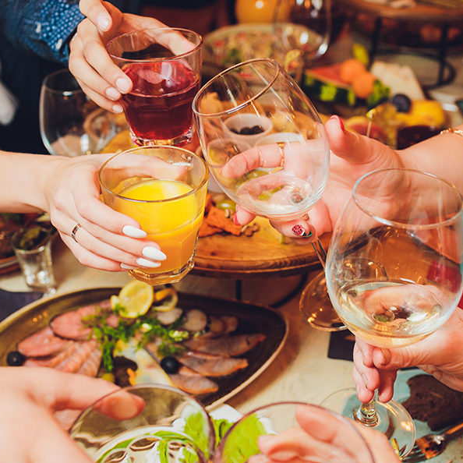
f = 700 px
width (the wine glass bowl @ x=279, y=155) - 9.1 centimetres
true length of the glass of white wine @ x=401, y=278 - 17.4 centimetres
Euclidean the glass of white wine @ x=401, y=278–the plate of food @ x=142, y=340 - 27.7 centimetres
the glass of white wine @ x=401, y=278 width across - 9.2 centimetres
